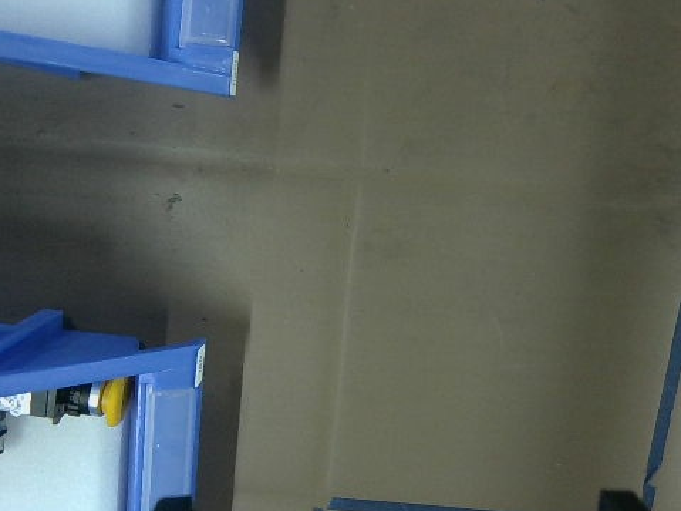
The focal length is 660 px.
Estimate the distance from the camera to pixel (529, 192). 437 millimeters
How big is the depth gap between pixel (600, 335) and pixel (17, 350)? 73 millimeters
What's the depth to pixel (10, 439)? 447 millimeters
How much distance separates the camera from pixel (94, 266)? 447 millimeters
Please give distance of pixel (10, 439) from pixel (252, 366). 171 millimeters
Depth to pixel (295, 494), please. 474 millimeters
What depth would a depth sensor at the camera report for pixel (252, 366)? 458 millimeters
